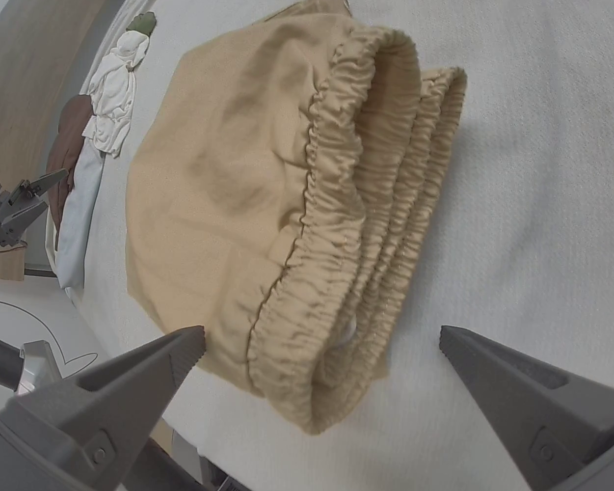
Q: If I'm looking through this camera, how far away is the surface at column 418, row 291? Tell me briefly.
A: Roughly 11.2 centimeters.
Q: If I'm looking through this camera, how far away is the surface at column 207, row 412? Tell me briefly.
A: Roughly 19.5 centimeters.
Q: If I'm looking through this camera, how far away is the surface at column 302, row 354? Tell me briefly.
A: Roughly 8.0 centimeters.
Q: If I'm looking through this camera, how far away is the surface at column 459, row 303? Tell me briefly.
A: Roughly 10.1 centimeters.
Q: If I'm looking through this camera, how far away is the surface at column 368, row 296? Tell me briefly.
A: Roughly 9.7 centimeters.
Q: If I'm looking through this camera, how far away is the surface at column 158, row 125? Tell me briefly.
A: Roughly 17.6 centimeters.
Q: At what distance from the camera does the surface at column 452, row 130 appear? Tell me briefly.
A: 8.5 centimeters.
